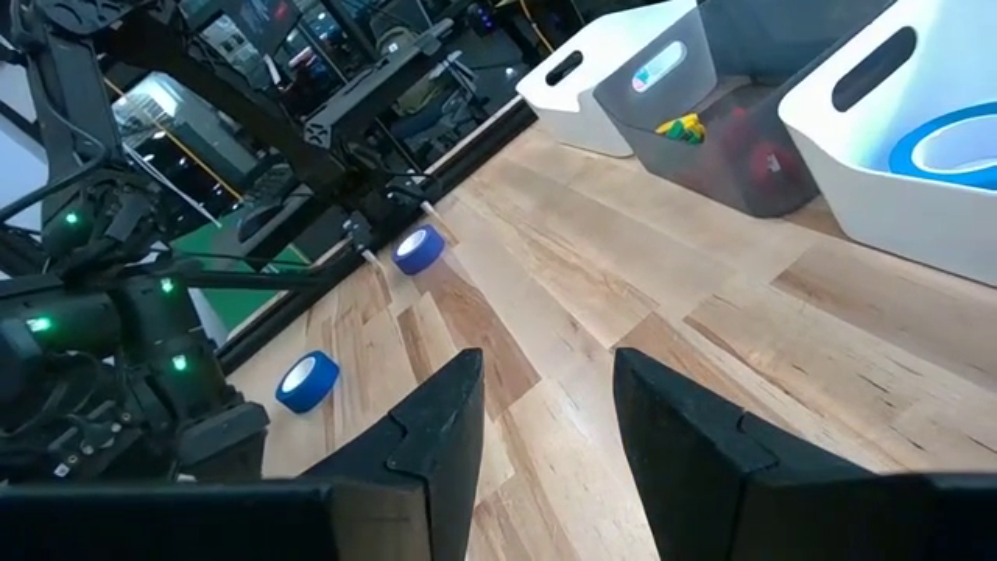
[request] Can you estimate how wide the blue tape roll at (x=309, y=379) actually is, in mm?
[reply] 61 millimetres
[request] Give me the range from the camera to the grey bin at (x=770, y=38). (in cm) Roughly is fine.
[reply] 39 centimetres
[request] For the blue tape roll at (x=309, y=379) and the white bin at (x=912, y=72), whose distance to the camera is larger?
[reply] The blue tape roll
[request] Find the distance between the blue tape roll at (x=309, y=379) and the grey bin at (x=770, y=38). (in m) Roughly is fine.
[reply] 0.51 metres
